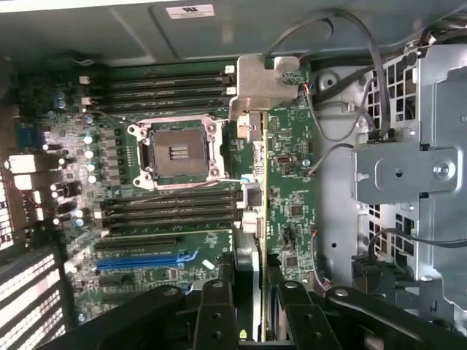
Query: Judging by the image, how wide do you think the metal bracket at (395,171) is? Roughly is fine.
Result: Approximately 2 inches.
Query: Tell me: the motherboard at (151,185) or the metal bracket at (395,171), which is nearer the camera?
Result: The metal bracket.
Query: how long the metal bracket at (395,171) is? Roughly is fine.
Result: Approximately 3 inches.
